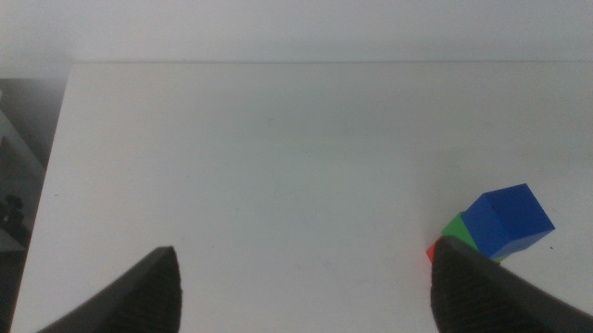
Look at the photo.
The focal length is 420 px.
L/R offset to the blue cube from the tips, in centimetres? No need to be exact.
From here, 19 cm to the right.
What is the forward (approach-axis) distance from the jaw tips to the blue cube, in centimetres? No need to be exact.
Estimated 23 cm.
